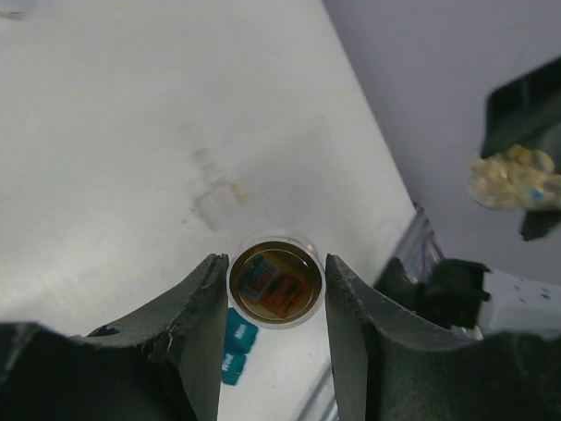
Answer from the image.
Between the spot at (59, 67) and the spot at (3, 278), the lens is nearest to the spot at (3, 278).
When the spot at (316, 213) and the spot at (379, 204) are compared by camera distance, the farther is the spot at (379, 204).
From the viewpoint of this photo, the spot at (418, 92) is 0.696 m away.
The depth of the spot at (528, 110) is 0.217 m.
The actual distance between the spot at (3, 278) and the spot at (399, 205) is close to 0.623 m.
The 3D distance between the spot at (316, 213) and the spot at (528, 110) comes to 0.300 m.
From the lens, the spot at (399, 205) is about 0.696 m away.
